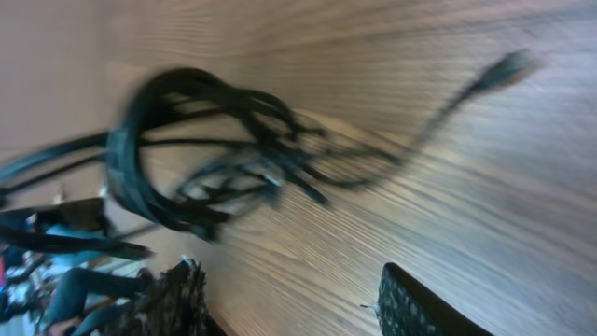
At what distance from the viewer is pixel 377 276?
0.915ft

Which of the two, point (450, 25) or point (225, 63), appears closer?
point (450, 25)

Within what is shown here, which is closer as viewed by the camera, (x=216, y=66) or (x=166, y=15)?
(x=216, y=66)

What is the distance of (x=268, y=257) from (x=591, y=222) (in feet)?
1.001

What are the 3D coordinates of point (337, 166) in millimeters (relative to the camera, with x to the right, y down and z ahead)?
(41, 0, 298)

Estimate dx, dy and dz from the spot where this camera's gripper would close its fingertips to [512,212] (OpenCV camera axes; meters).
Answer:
(0.147, -0.004, 0.108)

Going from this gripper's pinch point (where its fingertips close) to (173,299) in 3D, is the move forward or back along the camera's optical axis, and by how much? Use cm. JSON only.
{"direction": "back", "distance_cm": 2.1}

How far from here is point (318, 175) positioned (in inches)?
12.42

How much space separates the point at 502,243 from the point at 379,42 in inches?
7.13

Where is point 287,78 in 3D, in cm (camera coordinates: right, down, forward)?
(-0.9, -9.6, 33.2)

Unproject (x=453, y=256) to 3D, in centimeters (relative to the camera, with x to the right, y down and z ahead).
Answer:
(12.2, 6.9, 23.2)

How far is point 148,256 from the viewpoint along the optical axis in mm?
663

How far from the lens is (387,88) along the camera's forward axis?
0.255m

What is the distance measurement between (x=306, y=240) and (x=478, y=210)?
17.7 cm

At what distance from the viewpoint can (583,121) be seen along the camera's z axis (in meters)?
0.175

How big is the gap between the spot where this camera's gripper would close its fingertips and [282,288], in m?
0.300

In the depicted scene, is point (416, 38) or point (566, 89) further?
point (416, 38)

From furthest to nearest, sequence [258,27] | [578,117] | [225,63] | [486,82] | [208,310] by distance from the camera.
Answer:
1. [208,310]
2. [225,63]
3. [258,27]
4. [486,82]
5. [578,117]

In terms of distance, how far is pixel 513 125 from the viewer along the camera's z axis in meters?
0.198

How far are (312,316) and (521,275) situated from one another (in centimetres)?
21.5

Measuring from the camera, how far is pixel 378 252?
0.276m

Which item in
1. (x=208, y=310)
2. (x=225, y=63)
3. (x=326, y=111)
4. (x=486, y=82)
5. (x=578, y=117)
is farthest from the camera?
(x=208, y=310)

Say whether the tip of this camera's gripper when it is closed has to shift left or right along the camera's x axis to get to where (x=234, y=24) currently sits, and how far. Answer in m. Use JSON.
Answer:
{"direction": "left", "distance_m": 0.078}

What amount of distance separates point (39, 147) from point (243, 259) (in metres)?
0.645

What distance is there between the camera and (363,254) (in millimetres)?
287

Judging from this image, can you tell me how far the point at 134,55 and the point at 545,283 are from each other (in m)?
0.711

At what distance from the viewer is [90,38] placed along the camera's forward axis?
2.368 feet
